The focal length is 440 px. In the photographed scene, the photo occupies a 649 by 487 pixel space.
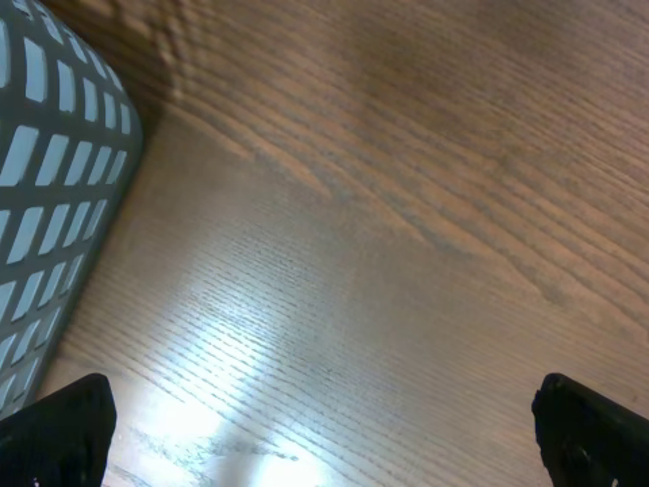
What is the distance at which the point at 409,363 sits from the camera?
31.2cm

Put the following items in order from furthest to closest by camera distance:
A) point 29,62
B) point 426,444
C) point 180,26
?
point 426,444 > point 180,26 > point 29,62

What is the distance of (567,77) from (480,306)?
16.3cm

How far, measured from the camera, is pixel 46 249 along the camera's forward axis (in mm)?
212

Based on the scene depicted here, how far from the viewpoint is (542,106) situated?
0.293 meters

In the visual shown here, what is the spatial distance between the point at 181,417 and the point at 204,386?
0.030 m

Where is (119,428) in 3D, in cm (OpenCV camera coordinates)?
(-15.3, 13.8, 32.3)

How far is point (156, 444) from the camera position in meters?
0.324

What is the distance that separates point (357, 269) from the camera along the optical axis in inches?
12.09

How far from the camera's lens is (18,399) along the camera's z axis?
0.271 m

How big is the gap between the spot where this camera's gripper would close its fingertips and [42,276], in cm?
19.1

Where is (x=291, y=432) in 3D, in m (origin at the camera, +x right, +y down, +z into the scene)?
(-0.024, 0.138, 0.320)

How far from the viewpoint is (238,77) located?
296 millimetres

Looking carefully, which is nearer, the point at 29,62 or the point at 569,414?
the point at 569,414

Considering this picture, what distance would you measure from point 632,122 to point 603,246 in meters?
0.085

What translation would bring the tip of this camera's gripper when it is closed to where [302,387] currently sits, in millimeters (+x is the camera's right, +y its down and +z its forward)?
(-14, 70, 221)

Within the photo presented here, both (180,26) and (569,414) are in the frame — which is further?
(180,26)

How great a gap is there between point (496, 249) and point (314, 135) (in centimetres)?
14.7

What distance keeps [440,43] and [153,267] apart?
0.817 feet

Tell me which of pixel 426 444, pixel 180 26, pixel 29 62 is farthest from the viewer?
pixel 426 444

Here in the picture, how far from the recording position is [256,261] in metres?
0.308

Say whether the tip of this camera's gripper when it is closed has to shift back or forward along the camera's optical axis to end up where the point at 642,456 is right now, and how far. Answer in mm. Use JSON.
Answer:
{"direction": "back", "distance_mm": 33}

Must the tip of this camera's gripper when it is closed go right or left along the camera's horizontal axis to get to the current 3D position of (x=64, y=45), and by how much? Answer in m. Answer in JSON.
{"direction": "left", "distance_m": 0.107}

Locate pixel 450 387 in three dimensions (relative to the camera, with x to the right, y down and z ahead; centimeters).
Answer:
(9.0, 10.3, 31.3)

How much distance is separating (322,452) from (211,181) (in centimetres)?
21.1

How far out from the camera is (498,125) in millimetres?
295
